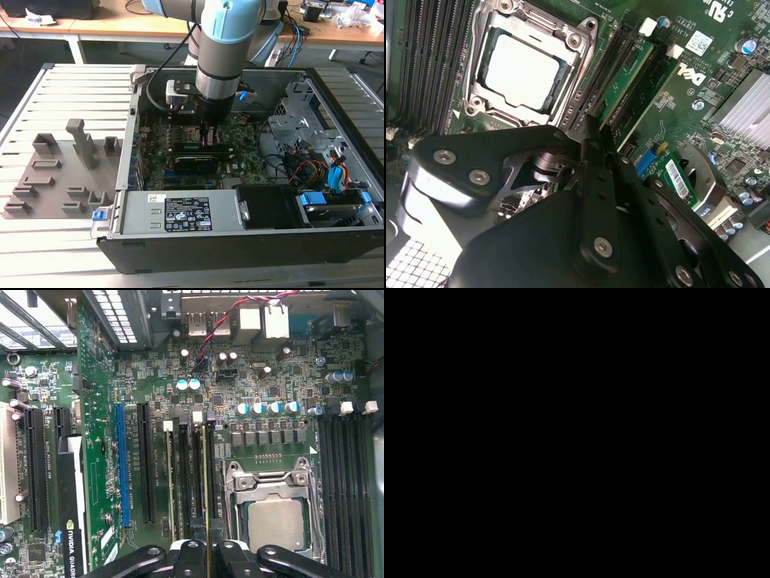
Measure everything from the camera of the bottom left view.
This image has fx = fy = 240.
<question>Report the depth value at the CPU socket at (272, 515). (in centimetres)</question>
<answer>18.3</answer>
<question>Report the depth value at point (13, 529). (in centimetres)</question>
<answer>17.6</answer>
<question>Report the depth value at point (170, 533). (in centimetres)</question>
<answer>18.4</answer>
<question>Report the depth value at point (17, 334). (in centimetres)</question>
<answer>15.2</answer>
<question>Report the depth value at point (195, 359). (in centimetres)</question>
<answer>18.5</answer>
